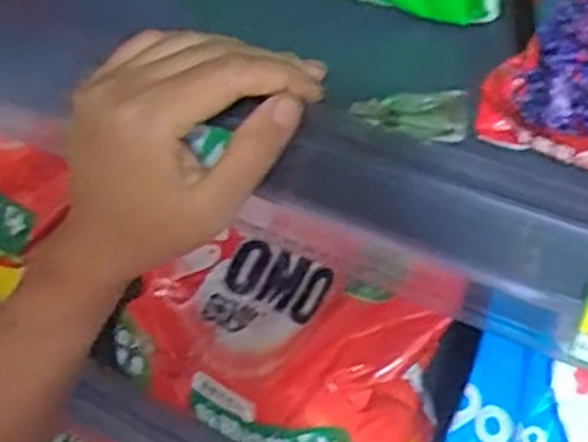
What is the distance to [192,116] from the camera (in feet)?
1.147

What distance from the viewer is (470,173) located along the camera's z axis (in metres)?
0.346

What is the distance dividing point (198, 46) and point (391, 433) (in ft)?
0.982

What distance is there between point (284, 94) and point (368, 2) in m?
0.120

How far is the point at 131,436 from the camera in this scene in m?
0.652

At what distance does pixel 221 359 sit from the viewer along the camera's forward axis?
0.572 metres

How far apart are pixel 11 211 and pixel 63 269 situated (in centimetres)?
35.2

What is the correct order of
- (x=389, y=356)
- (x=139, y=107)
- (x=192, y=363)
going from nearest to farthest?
1. (x=139, y=107)
2. (x=389, y=356)
3. (x=192, y=363)

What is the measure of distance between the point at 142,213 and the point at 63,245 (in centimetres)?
3.9

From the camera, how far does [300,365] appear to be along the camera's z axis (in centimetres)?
53.5

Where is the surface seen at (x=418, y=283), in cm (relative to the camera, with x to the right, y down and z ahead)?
(7.7, 3.8, 52.4)

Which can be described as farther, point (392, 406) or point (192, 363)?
point (192, 363)

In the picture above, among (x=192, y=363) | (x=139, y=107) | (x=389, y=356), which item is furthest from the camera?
(x=192, y=363)

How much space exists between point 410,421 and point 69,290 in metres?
0.272

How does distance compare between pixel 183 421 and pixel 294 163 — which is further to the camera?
pixel 183 421

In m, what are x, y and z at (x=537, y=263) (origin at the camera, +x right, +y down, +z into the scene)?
(0.094, 0.017, 0.329)

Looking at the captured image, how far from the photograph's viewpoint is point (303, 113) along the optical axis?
36.2 cm

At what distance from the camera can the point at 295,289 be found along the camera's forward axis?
56.9 centimetres

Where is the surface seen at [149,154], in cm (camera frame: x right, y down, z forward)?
(-5.8, -2.7, 35.2)

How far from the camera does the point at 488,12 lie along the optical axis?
1.414ft

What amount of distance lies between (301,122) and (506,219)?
0.315ft

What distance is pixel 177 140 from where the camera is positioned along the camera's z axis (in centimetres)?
35.2

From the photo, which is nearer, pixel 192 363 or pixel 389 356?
pixel 389 356
